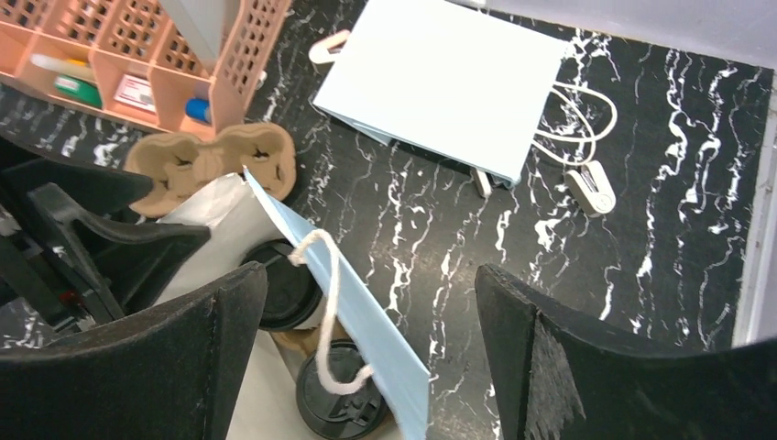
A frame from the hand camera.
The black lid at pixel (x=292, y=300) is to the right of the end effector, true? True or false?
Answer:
False
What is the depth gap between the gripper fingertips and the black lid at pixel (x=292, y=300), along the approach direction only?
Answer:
3.7 inches
